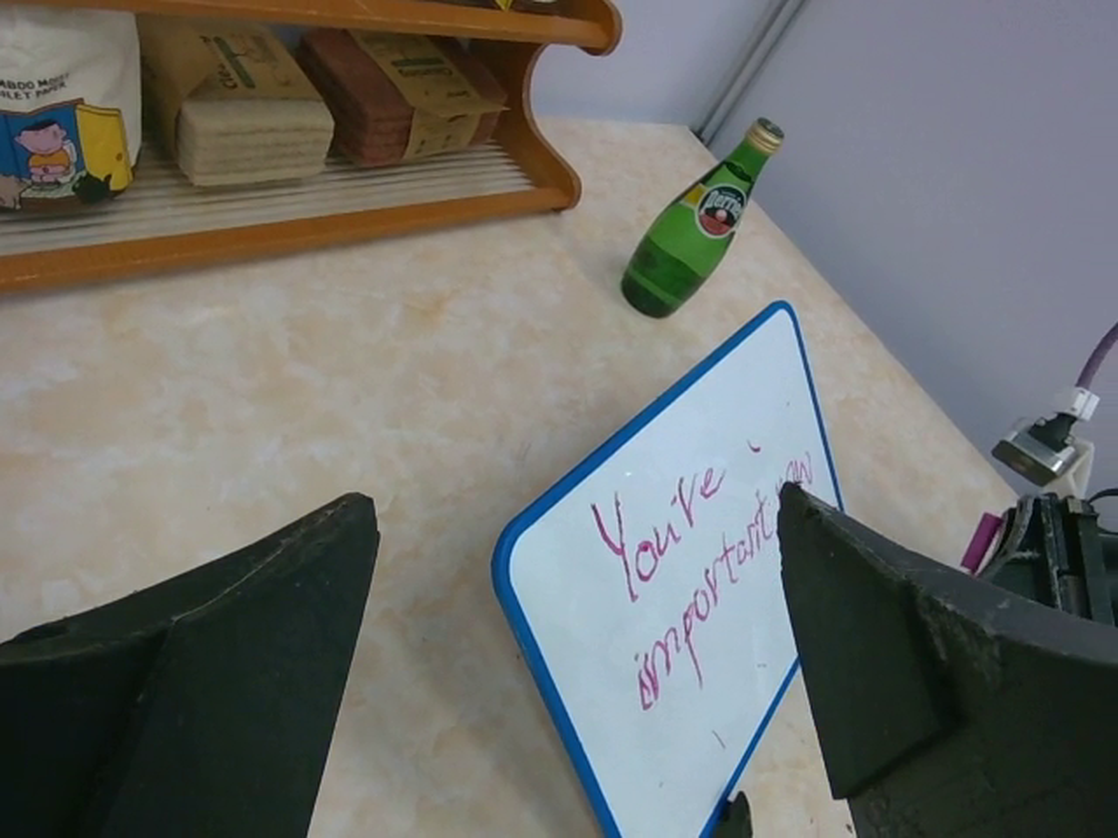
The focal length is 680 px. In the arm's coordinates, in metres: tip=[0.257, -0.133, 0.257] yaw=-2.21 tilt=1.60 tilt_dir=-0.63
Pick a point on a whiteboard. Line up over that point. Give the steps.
Whiteboard: pixel (638, 575)
Going straight down, the gripper lands at: (365, 779)
Error right in the image ≈ 0.091 m
Error up in the image ≈ 0.072 m
Image right, in the arm's axes = (cos(yaw), sin(yaw)) = (cos(-2.21), sin(-2.21)) = (-0.597, -0.803)
Image up, in the arm's axes = (-sin(yaw), cos(yaw)) = (0.803, -0.597)
Move = error right · image right + error up · image up = 0.091 · (-0.597, -0.803) + 0.072 · (0.803, -0.597) = (0.003, -0.116) m
Goal = tip + move = (0.257, -0.133) + (0.003, -0.116) = (0.260, -0.249) m
Length of the move = √(0.003² + (-0.116)²) = 0.116 m
Lined up before the move (within 0.02 m)? 0.116 ≥ 0.02, so no
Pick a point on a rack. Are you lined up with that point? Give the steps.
Rack: pixel (168, 226)
Going straight down, the gripper lands at: (365, 779)
Error right in the image ≈ -0.196 m
Error up in the image ≈ 0.298 m
Image right, in the arm's axes = (cos(yaw), sin(yaw)) = (cos(-2.21), sin(-2.21)) = (-0.597, -0.803)
Image up, in the arm's axes = (-sin(yaw), cos(yaw)) = (0.803, -0.597)
Move = error right · image right + error up · image up = -0.196 · (-0.597, -0.803) + 0.298 · (0.803, -0.597) = (0.356, -0.021) m
Goal = tip + move = (0.257, -0.133) + (0.356, -0.021) = (0.613, -0.154) m
Length of the move = √(0.356² + (-0.021)²) = 0.357 m
Lined up (within 0.02 m)? 0.357 ≥ 0.02, so no
